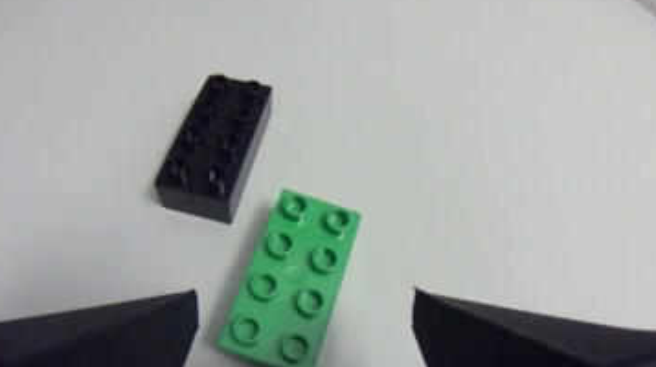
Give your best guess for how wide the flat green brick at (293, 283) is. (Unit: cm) roughly 3.1 cm
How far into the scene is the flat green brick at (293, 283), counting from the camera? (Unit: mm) roughly 137 mm
